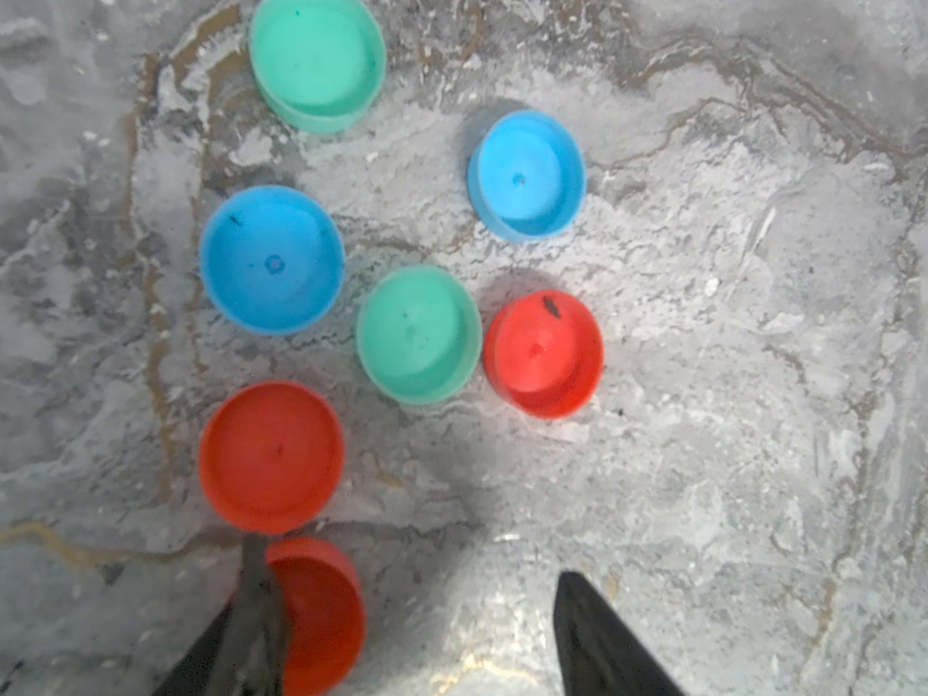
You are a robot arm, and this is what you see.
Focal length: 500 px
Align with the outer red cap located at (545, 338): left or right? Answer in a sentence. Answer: To bring the tool in line with the outer red cap located at (545, 338), nudge it right.
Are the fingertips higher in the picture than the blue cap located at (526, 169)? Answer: No.
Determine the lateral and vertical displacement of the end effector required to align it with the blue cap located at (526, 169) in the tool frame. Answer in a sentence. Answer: To center the blue cap located at (526, 169) on the tool axis, the gripper moves 0.025 metres right and 0.064 metres up.
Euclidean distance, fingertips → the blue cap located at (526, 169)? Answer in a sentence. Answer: The blue cap located at (526, 169) is located 0.088 metres from the end effector's fingertips.
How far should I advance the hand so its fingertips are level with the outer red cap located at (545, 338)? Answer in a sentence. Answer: The approach-axis offset between the TCP and the outer red cap located at (545, 338) is 0.038 metres.
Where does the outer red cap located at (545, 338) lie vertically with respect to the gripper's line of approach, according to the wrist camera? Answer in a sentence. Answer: To bring the jaws onto the outer red cap located at (545, 338) vertically in the wrist view, the gripper should travel 0.032 metres up.
